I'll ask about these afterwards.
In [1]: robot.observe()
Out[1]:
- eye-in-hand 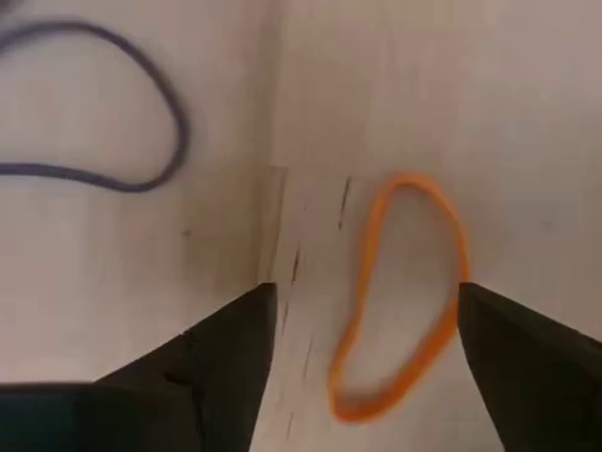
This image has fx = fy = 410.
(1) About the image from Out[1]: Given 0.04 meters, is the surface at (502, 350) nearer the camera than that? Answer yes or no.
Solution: No
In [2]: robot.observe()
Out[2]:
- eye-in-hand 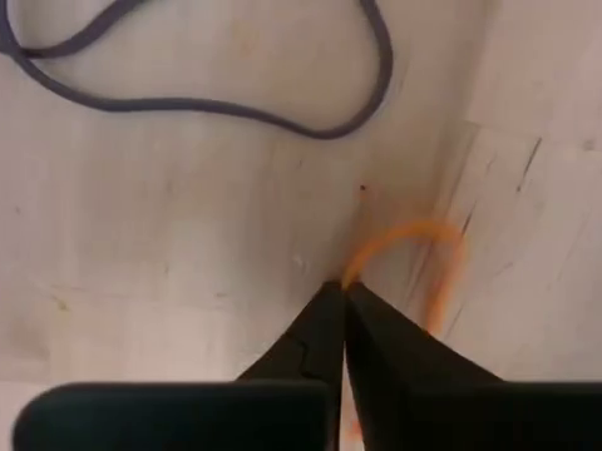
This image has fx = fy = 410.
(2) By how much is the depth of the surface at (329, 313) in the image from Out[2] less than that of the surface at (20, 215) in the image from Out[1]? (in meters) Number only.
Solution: 0.022
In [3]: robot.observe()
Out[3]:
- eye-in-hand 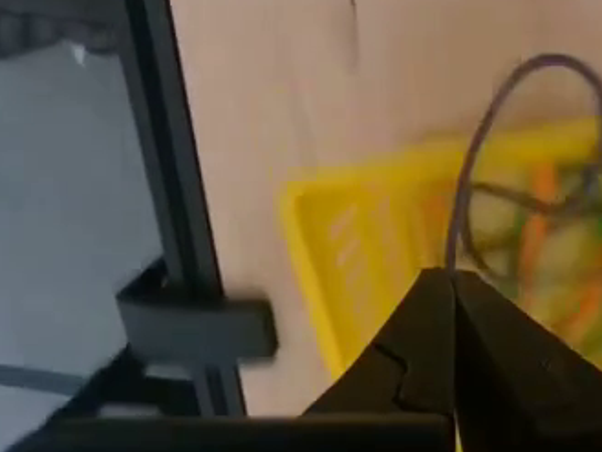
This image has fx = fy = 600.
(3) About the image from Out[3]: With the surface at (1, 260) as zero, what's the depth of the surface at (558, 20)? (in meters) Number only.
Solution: -1.139
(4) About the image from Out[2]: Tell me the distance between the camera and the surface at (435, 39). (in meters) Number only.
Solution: 0.081
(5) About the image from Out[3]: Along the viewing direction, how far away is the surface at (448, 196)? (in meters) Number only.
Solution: 0.173
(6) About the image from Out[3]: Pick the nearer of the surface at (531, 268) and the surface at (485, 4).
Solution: surface at (485, 4)
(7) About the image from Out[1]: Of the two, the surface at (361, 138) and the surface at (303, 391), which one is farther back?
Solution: surface at (303, 391)
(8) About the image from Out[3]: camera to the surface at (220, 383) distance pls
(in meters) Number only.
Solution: 0.240
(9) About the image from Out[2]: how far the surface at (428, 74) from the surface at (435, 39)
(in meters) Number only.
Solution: 0.007
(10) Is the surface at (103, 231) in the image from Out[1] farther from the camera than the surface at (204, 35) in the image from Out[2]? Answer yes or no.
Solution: Yes
